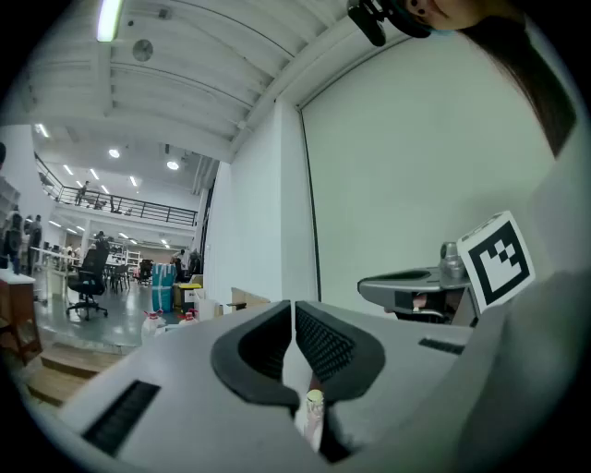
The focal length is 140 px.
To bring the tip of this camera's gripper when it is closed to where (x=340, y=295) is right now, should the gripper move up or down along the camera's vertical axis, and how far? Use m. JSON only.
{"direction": "down", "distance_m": 0.242}

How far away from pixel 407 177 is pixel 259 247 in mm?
874

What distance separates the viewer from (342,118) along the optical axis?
773 millimetres

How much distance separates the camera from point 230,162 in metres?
1.869

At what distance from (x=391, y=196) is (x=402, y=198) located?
4.9cm

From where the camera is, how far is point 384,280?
15.3cm

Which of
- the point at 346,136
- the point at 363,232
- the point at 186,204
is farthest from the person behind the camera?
the point at 186,204

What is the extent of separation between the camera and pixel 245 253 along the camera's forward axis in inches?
39.68

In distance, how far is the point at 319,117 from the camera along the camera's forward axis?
36.25 inches

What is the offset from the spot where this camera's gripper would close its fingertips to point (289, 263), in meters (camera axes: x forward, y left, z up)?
(0.545, 0.036, -0.085)

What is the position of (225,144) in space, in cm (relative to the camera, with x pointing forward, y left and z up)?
(169.0, 100.6, 131.1)

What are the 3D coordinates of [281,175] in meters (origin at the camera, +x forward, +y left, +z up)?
(0.736, 0.078, 0.327)

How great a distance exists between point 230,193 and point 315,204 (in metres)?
1.277

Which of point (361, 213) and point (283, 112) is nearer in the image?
point (361, 213)

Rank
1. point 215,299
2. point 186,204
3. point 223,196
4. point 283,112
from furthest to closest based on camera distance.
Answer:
point 186,204 → point 223,196 → point 215,299 → point 283,112

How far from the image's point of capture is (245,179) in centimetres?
130.2

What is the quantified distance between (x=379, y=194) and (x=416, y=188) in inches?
6.43

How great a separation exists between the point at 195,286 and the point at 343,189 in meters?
2.824

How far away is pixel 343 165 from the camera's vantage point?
0.723 meters

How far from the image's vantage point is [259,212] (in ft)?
3.081

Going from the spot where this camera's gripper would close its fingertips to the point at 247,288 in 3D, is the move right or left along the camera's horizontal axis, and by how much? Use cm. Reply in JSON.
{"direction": "left", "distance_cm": 34.7}

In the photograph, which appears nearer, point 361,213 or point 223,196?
point 361,213

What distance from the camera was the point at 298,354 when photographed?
22.25 inches

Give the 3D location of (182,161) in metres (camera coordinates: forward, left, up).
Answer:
(4.412, 4.648, 3.042)

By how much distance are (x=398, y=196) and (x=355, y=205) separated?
7.91 inches

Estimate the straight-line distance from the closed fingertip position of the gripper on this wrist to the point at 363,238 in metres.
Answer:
0.576

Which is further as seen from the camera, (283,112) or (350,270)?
(283,112)
